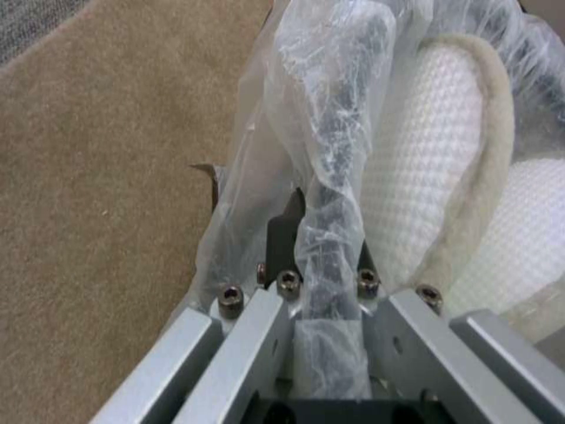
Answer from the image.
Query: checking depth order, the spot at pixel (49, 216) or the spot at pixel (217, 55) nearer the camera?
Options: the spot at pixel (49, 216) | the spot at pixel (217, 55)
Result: the spot at pixel (49, 216)
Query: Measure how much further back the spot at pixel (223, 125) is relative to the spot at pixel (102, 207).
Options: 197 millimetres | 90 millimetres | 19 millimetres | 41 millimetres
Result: 90 millimetres
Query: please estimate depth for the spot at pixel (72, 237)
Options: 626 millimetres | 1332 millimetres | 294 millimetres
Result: 294 millimetres
